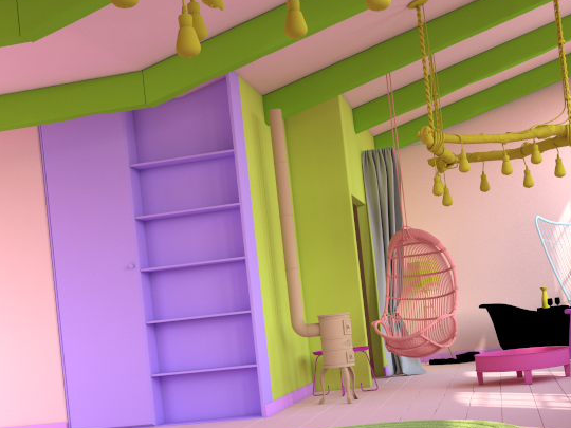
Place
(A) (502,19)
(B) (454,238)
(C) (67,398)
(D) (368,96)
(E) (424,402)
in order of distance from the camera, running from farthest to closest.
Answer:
(B) (454,238) → (D) (368,96) → (A) (502,19) → (C) (67,398) → (E) (424,402)

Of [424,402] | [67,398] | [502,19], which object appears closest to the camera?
[424,402]

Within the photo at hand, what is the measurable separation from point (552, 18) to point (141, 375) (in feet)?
20.2

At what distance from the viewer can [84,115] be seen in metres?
7.78

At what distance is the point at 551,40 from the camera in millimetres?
10898

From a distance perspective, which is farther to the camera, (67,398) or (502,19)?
(502,19)

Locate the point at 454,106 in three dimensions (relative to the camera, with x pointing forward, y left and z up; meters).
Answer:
(13.10, -2.33, 1.48)

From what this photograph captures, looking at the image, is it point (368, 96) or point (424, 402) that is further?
point (368, 96)

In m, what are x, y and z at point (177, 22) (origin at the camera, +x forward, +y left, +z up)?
(6.98, 0.79, 1.39)

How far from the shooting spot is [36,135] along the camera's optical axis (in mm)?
8654

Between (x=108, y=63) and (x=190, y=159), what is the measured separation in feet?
4.43

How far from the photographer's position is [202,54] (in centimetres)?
751

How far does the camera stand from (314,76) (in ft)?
30.8

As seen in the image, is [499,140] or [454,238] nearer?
[499,140]

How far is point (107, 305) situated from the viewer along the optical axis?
8348 mm

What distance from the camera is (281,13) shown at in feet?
24.3

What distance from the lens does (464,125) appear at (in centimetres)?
1323

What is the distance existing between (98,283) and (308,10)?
3.05 m

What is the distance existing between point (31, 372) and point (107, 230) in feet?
4.87

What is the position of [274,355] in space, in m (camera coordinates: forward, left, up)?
(8.56, 0.10, -1.30)

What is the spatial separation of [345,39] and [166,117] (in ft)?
5.89

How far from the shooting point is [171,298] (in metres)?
8.49

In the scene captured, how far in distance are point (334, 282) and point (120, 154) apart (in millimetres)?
2932
